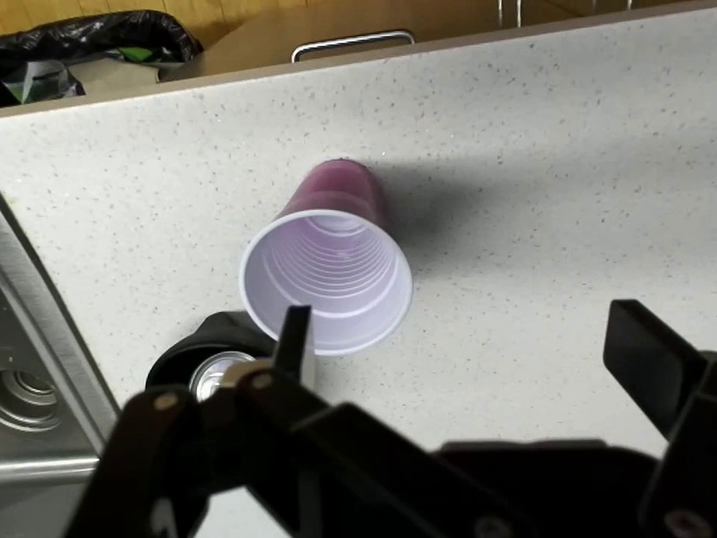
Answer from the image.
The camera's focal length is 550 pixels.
**Please give distance of the spot at pixel (76,36) from the bowl at (196,344). Give it in meters. Digits only.**
0.531

**camera to the spot at pixel (57,453) distance pls
Give it in meters. Digits only.**
0.669

**Need depth of the bowl at (196,344) from the camera. Give it in meters. Digits only.**
0.403

**The spot at pixel (692,250) — depth? Give it in meters. Digits only.**
0.400

**Work out how far the spot at pixel (25,311) is from the camera's viewpoint. Give it in meters. Digits only.**
0.448

**I want to know how far the spot at pixel (468,287) is from the camera. Give it in meters. Digits only.**
0.426

**Range to the spot at pixel (76,36)? Give it in meters. Digits only.**
0.710

**Say the depth of the spot at pixel (267,344). Give it in meters. Digits only.**
0.427

